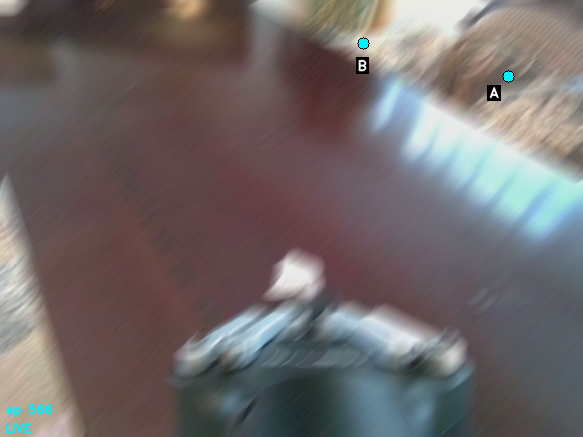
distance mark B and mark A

49 cm.

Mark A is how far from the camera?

121 cm.

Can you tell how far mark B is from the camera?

121 cm.

